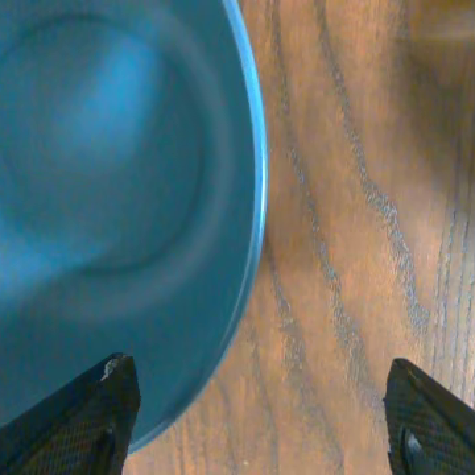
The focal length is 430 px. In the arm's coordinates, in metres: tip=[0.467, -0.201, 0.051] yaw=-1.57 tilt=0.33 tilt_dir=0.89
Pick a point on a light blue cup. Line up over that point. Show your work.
Light blue cup: pixel (53, 133)
Going straight down, the gripper lands at: (300, 298)
Error right in the image: about -0.094 m
Error up in the image: about 0.057 m
Image right, in the arm's axes = (cos(yaw), sin(yaw)) = (cos(-1.57), sin(-1.57)) = (0.001, -1.000)
Image up, in the arm's axes = (-sin(yaw), cos(yaw)) = (1.000, 0.001)
Move = error right * image right + error up * image up = -0.094 * (0.001, -1.000) + 0.057 * (1.000, 0.001) = (0.057, 0.094) m
New position = tip + move = (0.467, -0.201) + (0.057, 0.094) = (0.524, -0.107) m
Distance to move = sqrt(0.057^2 + 0.094^2) = 0.110 m
Lined up to begin with (within 0.02 m)? 0.110 >= 0.02, so no
